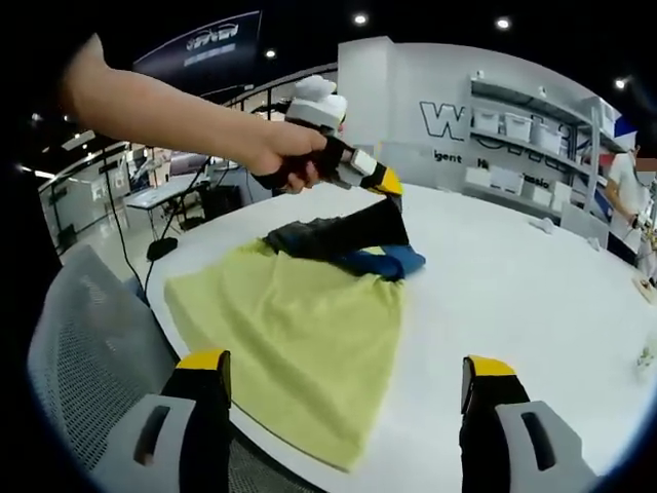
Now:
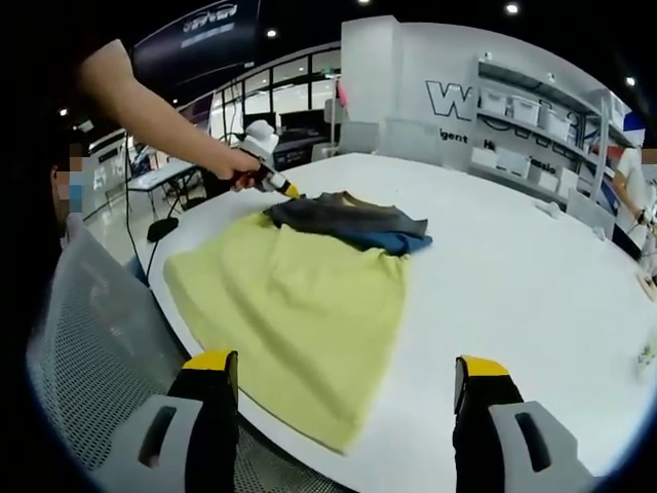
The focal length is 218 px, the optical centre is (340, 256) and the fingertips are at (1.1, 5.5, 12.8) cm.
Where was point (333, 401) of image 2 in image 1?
[335, 422]
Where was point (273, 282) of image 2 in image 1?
[272, 308]
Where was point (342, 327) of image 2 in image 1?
[340, 351]
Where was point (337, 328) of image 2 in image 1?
[335, 352]
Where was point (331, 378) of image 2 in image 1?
[332, 400]
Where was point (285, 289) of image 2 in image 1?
[284, 314]
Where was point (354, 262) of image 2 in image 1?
[350, 288]
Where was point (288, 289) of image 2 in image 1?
[287, 314]
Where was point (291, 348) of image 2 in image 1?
[291, 372]
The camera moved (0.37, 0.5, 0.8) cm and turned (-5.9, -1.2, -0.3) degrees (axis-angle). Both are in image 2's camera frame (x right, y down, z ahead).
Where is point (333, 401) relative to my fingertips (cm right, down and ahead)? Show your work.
Match in image 1: (335, 422)
Lens distortion: too large to triangulate
Estimated depth ≈ 14.9 cm
Right of the camera ≈ -0.6 cm
Down from the camera ≈ 11.8 cm
From the fingertips = (right, down, depth) − fingertips = (-0.6, 11.8, 14.9) − (1.1, 5.5, 12.8) = (-1.7, 6.3, 2.1) cm
Would closing now pinch that exact spot? no
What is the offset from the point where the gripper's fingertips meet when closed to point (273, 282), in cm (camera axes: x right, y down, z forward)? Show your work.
Match in image 1: (272, 308)
Lens distortion: small
Corrected for the turn = (272, 308) rotated by (5.9, 1.2, 0.3) degrees = (278, 284)
Parallax in x = 278 − 273 = 5 px, too small to triangulate
Estimated depth ≈ 26.5 cm
Right of the camera ≈ -8.5 cm
Down from the camera ≈ 3.3 cm
From the fingertips = (right, down, depth) − fingertips = (-8.5, 3.3, 26.5) − (1.1, 5.5, 12.8) = (-9.6, -2.2, 13.7) cm
Would closing now pinch that exact spot? no
